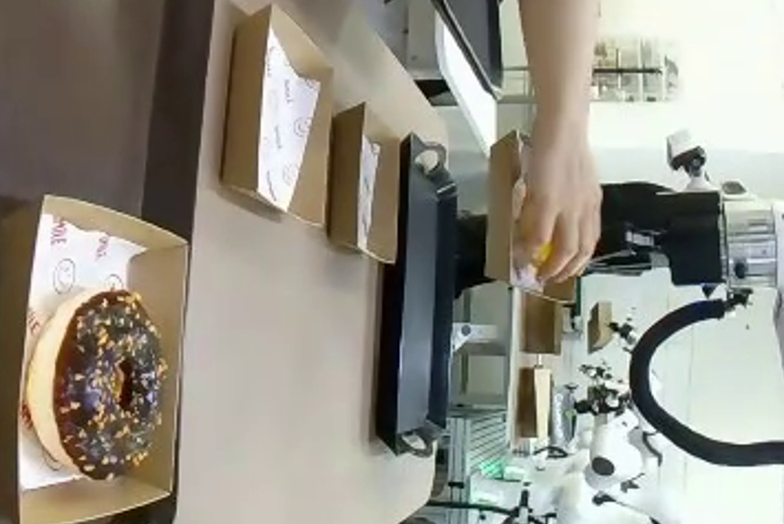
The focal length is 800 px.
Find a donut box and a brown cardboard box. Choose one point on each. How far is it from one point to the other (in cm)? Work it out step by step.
Donut box: pixel (259, 85), depth ≈ 54.4 cm
Brown cardboard box: pixel (157, 275), depth ≈ 44.2 cm
Gap in the image plane ≈ 15.1 cm
Depth gap = 54.4 - 44.2 = 10.2 cm
Straight-line distance = √(gap in the image plane² + depth gap²) = √(15.1² + 10.2²) = 18.2 cm
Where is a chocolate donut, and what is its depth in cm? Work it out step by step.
Location: (98, 368)
Opposite edges: (81, 472), (110, 290)
Span in the image = √((110 - 81)² + (472 - 290)²) = 184 px
Physical span ≈ 8.9 cm
Depth = focal length × physical span / span in the image = 800 × 8.9 / 184 = 38.7 cm
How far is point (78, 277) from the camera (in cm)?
39.0
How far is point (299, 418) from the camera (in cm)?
72.9
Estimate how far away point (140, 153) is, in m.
0.454
